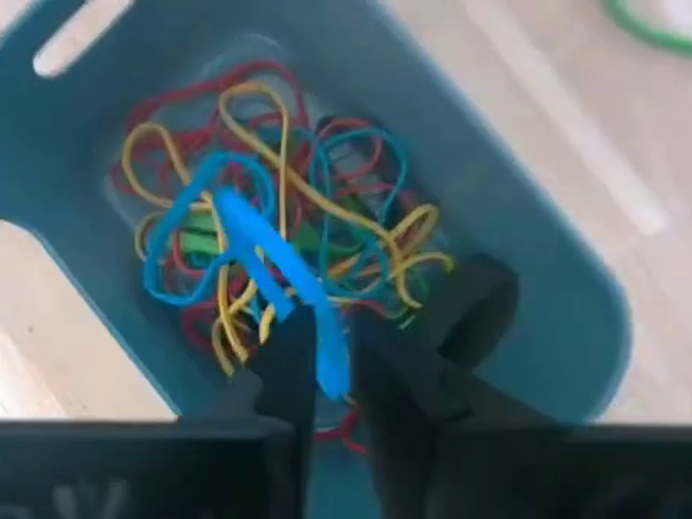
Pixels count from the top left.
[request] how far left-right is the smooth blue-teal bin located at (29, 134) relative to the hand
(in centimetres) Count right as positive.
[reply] -10.5
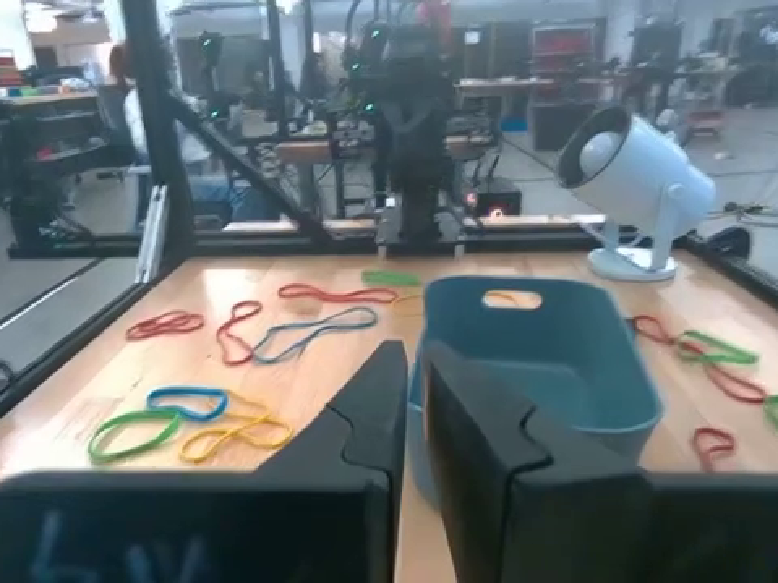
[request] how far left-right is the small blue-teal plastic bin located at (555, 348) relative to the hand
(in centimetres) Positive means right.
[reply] 15.1
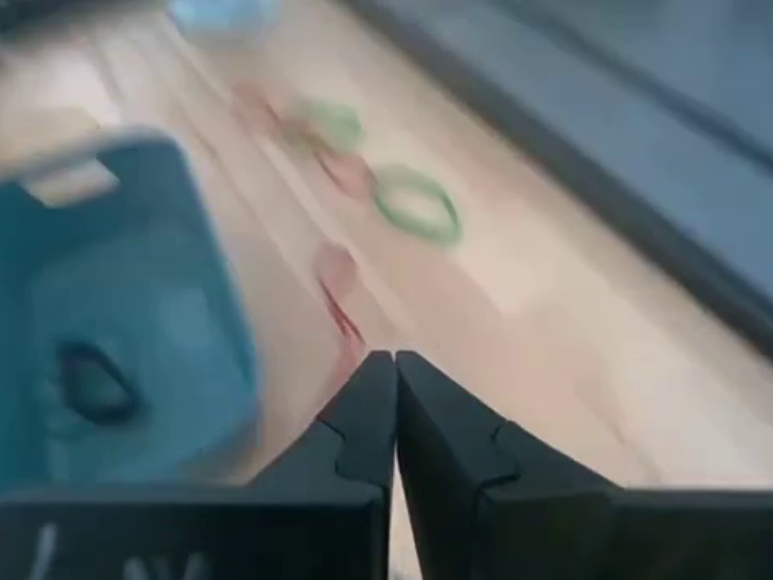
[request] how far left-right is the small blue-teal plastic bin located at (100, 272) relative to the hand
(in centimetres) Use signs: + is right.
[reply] -16.7
